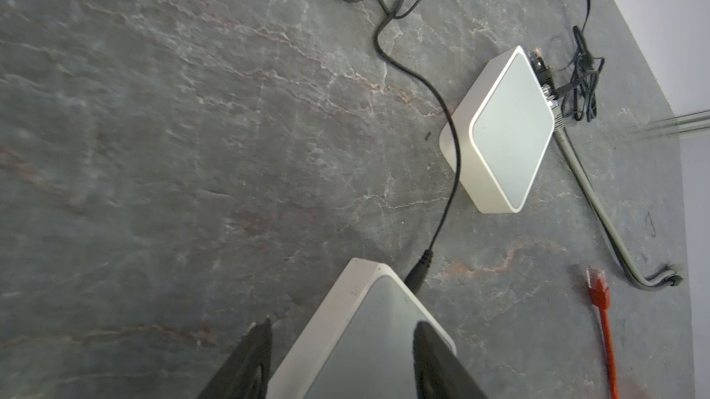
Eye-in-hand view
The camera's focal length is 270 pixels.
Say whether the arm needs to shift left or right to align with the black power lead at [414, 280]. right
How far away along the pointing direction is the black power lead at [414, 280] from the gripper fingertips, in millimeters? 39 mm
